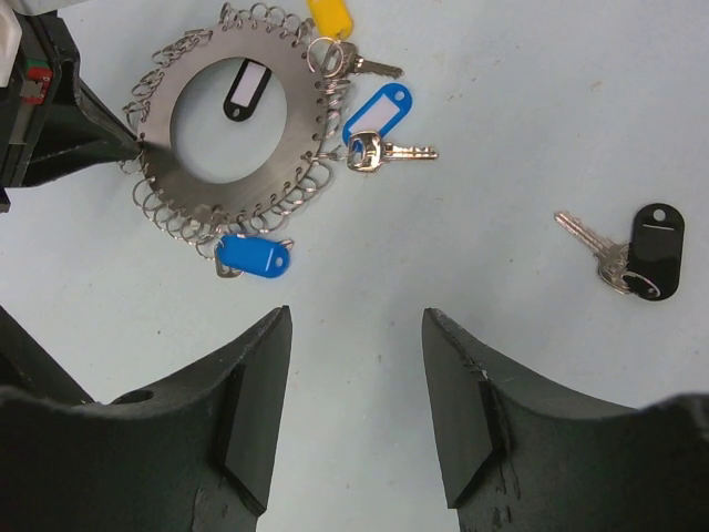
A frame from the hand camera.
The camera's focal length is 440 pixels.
fingers to the blue loop-tagged key at x=261, y=257 forward along the gripper's pointing direction (millimeters) = 88
the black-tagged key at x=650, y=276 fingertip range (millimeters) = 154
fingers to the yellow-tagged key at x=334, y=21 forward along the gripper's pointing direction (millimeters) = 215
the yellow-tagged key at x=334, y=21 lateral position vs fingertips (millimeters) = 15 to the left
the blue loop-tagged key at x=261, y=257 horizontal offset from tool tip (millimeters) = 57 to the left
